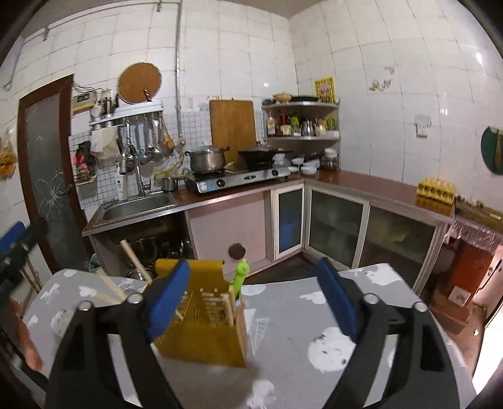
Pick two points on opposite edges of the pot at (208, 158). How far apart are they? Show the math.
Physical size ≈ 17.3 cm
Edges: (207, 145), (208, 172)
Apparent size = √((208 - 207)² + (172 - 145)²) = 27 px
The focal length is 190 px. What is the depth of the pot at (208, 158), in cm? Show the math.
Depth = focal length · physical size / apparent size = 190 · 17.3 / 27 = 121.7 cm
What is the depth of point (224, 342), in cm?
20.6
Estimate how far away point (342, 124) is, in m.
1.59
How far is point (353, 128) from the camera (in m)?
1.51
